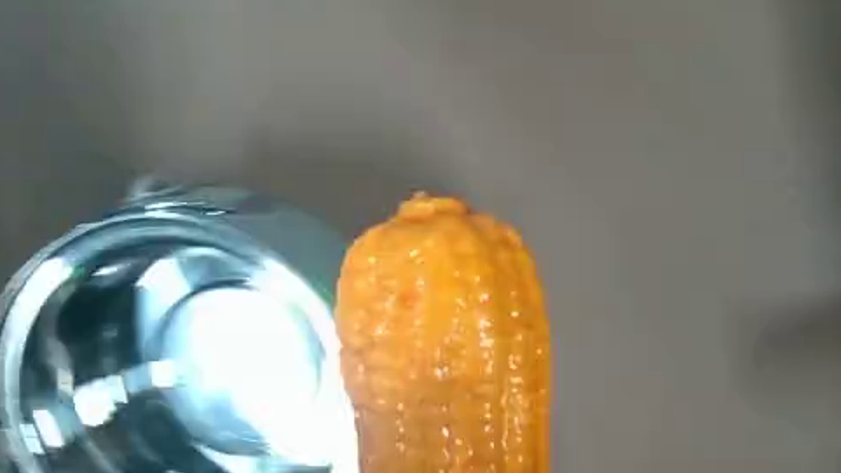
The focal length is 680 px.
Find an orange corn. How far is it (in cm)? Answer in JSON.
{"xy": [442, 304], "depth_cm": 13.4}
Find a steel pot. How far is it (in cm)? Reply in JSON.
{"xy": [163, 405], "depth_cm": 50.1}
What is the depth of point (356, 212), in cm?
51.2
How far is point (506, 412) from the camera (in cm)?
14.0
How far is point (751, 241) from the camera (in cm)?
49.3
